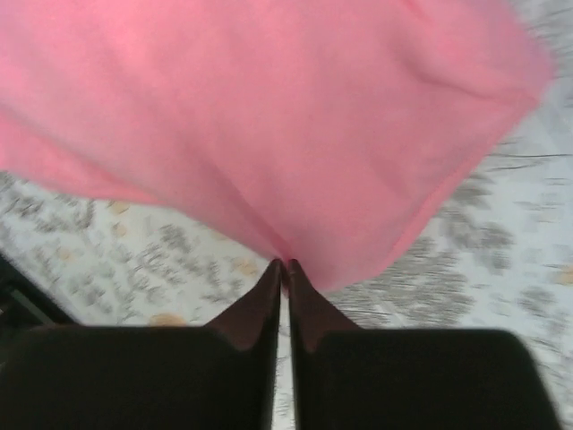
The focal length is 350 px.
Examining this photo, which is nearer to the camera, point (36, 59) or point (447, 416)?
point (447, 416)

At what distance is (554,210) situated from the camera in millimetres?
174

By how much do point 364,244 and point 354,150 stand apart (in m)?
0.053

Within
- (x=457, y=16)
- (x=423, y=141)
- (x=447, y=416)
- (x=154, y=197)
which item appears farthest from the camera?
(x=154, y=197)

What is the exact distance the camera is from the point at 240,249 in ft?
0.717

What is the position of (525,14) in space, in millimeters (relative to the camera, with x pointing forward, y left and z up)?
(141, -97, 83)

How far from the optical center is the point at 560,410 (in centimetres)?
23.0

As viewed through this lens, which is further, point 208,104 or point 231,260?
point 231,260

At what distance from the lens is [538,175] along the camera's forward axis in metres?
0.168

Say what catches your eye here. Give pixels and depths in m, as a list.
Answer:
- fabric (269,116): 0.178 m

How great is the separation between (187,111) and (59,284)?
7.03 inches

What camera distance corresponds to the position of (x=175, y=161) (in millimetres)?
193

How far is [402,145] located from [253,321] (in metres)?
0.126

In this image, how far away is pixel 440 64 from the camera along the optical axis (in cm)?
15.1

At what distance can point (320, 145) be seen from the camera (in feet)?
0.593

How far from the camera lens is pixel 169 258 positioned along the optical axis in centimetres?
23.2

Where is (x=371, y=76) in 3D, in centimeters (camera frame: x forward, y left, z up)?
(16.2, -3.9, 6.6)

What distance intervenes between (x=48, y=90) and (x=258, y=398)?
0.652 ft
